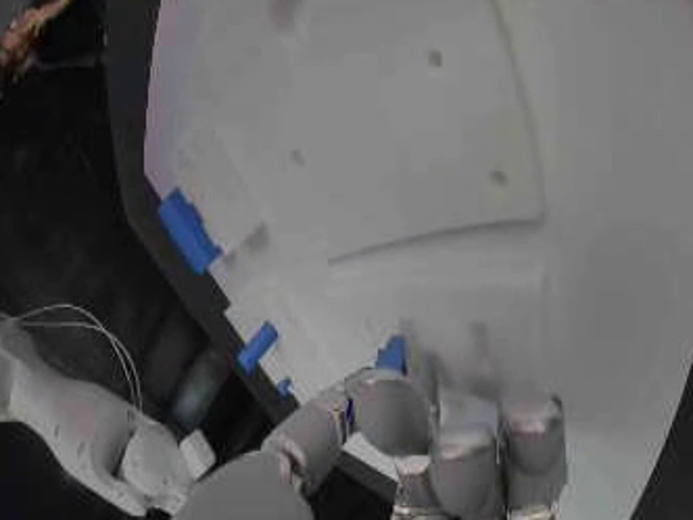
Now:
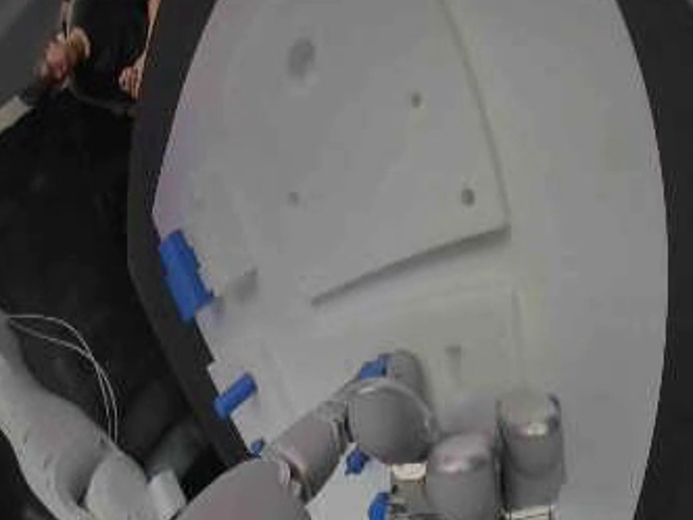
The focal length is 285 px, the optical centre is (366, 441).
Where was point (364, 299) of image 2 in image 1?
[384, 261]
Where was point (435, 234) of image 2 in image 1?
[461, 212]
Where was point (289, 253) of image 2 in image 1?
[299, 213]
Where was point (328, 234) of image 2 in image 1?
[341, 199]
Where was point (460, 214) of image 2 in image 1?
[490, 193]
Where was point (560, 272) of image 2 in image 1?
[597, 265]
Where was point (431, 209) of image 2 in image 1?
[456, 185]
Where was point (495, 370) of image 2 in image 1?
[522, 350]
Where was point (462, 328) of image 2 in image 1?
[489, 307]
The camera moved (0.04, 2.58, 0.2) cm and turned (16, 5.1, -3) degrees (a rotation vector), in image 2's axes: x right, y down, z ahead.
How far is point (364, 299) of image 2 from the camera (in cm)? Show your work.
Match in image 1: (384, 261)
Lens distortion: too large to triangulate
Depth by eye ≈ 13.3 cm
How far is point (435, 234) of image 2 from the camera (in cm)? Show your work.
Match in image 1: (461, 212)
Lens distortion: too large to triangulate
Depth by eye ≈ 8.9 cm
